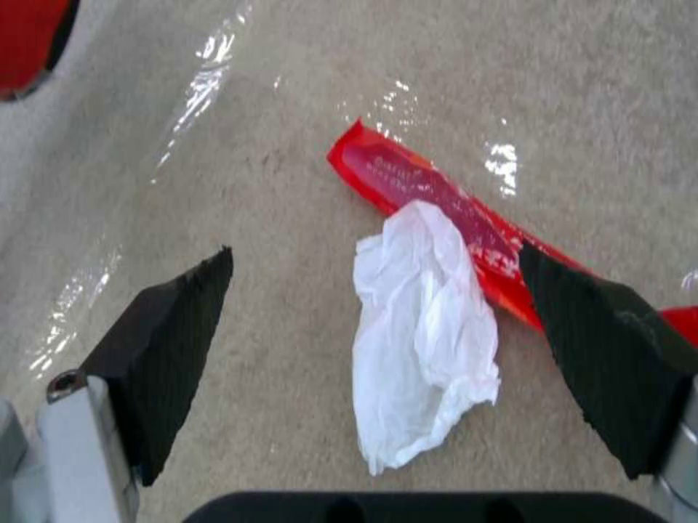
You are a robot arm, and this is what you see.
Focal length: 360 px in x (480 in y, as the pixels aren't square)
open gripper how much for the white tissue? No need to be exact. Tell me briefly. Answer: I'd put it at 3 inches.
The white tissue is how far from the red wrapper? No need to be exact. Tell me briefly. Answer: About 2 inches, straight-line.
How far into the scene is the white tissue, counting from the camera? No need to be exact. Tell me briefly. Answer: 8 inches from the camera.
